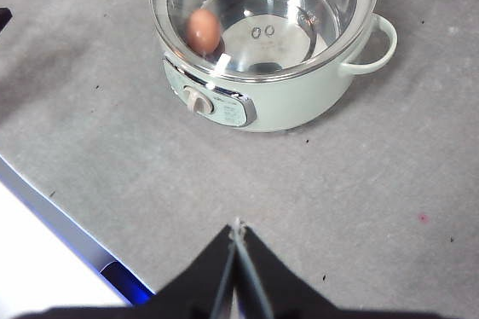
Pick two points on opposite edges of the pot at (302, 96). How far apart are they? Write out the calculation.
True size ≈ 23.9 cm
Edge pixels: (161, 44), (397, 44)
Apparent size = 397 − 161 = 236 px
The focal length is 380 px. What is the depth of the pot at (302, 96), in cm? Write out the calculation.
Distance from the camera = focal length × true size / apparent size = 380 × 23.9 / 236 = 38.5 cm
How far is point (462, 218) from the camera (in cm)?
43.7
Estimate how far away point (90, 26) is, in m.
0.573
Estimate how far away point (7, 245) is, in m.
0.466
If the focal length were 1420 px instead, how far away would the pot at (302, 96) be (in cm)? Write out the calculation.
Distance from the camera = focal length × true size / apparent size = 1420 × 23.9 / 236 = 143.8 cm
